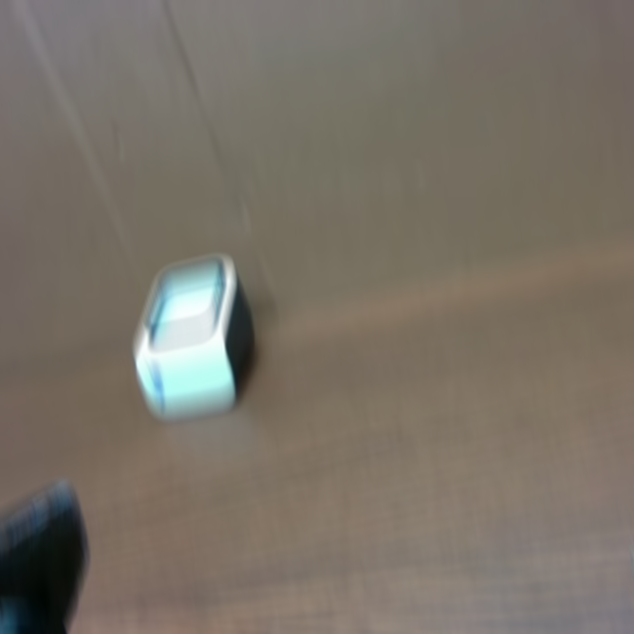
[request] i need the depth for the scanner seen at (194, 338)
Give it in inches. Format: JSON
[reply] {"answer_in": 20.4}
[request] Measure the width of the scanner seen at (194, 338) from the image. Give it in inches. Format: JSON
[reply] {"answer_in": 4.5}
